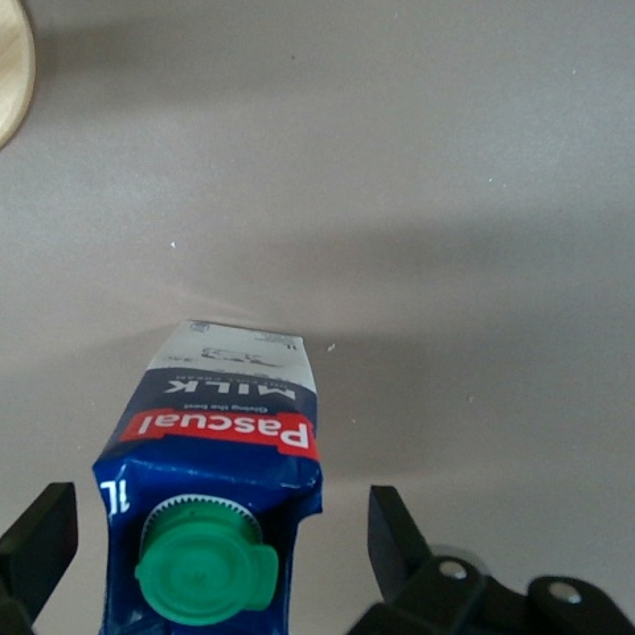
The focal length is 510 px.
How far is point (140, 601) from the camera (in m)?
0.137
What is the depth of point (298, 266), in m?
0.309
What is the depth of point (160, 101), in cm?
29.0
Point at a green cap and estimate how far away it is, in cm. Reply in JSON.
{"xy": [204, 569], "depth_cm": 12.8}
